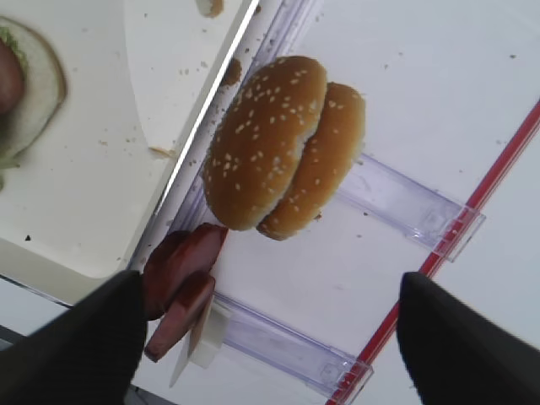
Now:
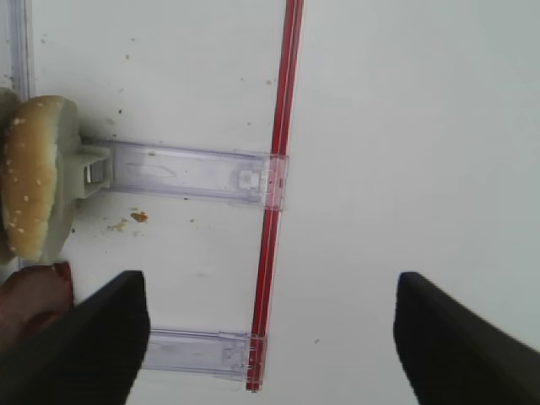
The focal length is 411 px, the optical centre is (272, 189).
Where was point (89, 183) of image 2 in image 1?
hidden
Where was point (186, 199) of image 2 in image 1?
[365, 214]
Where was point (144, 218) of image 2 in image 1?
[318, 216]
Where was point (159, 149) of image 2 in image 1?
[368, 161]
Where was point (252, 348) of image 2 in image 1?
[353, 372]
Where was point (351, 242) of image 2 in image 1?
[494, 313]
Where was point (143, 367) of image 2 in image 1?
[243, 350]
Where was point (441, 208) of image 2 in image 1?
out of view
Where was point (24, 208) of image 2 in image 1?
[309, 191]
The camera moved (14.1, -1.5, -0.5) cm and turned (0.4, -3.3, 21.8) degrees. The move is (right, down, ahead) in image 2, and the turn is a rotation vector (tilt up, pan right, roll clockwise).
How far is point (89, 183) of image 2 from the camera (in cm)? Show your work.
Match in image 1: hidden, so can't triangulate
Estimated depth ≈ 24.3 cm
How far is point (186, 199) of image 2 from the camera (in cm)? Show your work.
Match in image 1: (365, 214)
Lens distortion: small
With the camera's turn undone = (365, 214) rotated by (-0.4, 3.3, -21.8) degrees = (393, 176)
Parallax in x = 393 - 186 = 207 px
Pixels from centre = 393 - 272 = 121 px
Depth = (focal length * move right - pixels from centre * move ahead) / parallax = (411 * 14.1 - 121 * (-0.5)) / 207 = (5795.1 - (-60.5)) / 207 = 5855.6 / 207 = 28.3 cm
